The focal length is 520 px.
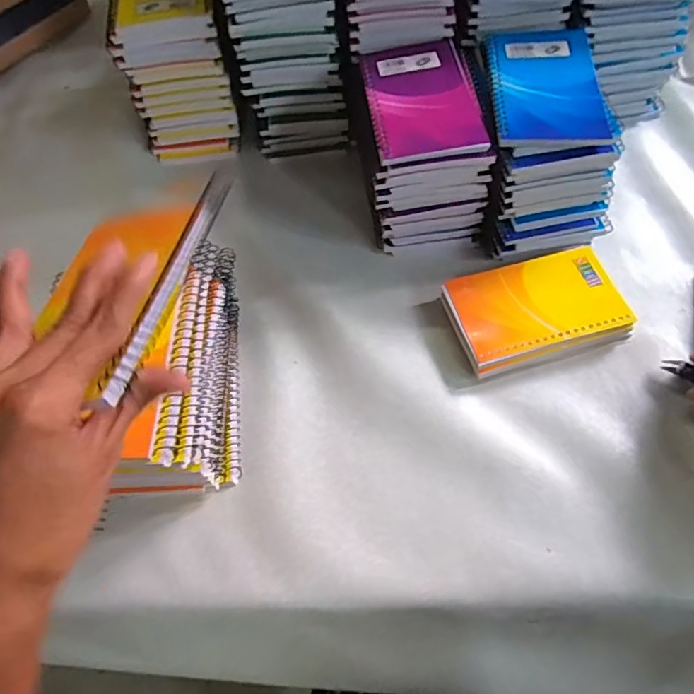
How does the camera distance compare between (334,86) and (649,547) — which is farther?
(334,86)

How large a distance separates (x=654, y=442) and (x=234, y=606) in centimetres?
31.9

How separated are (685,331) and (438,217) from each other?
0.221m

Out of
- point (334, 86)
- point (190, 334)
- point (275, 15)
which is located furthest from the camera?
point (334, 86)

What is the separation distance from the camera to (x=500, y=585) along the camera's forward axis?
1.129ft

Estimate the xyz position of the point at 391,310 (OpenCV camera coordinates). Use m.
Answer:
(0.038, -0.031, 0.447)

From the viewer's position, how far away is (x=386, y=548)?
360mm

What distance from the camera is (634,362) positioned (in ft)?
1.369

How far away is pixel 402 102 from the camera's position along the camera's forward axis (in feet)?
1.369

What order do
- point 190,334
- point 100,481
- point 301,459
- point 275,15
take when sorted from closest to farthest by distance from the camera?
point 100,481, point 190,334, point 301,459, point 275,15

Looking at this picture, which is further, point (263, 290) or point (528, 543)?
point (263, 290)

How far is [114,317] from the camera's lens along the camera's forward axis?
229 mm

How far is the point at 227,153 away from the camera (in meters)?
0.558

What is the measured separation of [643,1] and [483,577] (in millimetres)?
488

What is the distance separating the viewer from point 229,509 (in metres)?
0.376

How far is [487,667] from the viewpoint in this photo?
0.370 m

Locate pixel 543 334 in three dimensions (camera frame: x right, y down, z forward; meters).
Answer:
(0.153, -0.010, 0.406)

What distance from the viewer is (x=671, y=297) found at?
1.451 ft

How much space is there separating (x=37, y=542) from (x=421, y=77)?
0.420m

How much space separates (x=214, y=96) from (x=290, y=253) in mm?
177

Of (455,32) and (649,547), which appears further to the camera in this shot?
(455,32)

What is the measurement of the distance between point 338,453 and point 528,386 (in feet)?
0.518

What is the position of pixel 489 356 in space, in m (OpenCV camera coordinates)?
(0.109, 0.007, 0.402)
